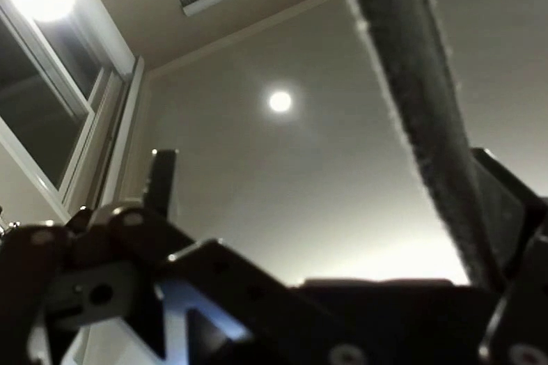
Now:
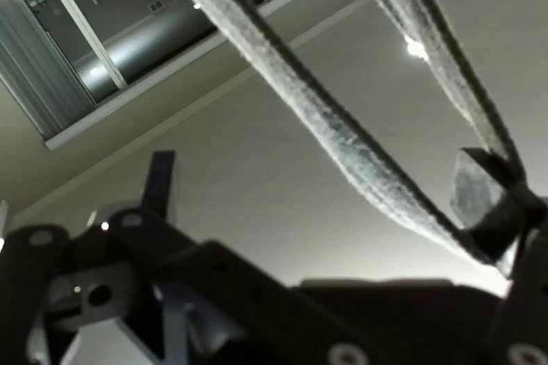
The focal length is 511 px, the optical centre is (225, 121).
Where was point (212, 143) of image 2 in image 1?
[348, 33]
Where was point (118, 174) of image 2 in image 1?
[248, 49]
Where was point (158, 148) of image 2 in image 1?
[290, 29]
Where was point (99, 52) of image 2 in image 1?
out of view
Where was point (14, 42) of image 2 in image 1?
out of view
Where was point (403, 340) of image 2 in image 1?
on the gripper
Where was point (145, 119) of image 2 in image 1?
out of view
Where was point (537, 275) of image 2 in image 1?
on the gripper
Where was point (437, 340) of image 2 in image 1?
on the gripper
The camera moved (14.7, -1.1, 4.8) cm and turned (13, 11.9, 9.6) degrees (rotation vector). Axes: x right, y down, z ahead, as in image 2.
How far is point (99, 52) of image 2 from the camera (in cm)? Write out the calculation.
Same point in image 1: out of view, so can't triangulate
Depth ≈ 417.5 cm
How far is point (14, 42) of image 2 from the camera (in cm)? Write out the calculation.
Same point in image 1: out of view, so can't triangulate
Depth ≈ 381.5 cm
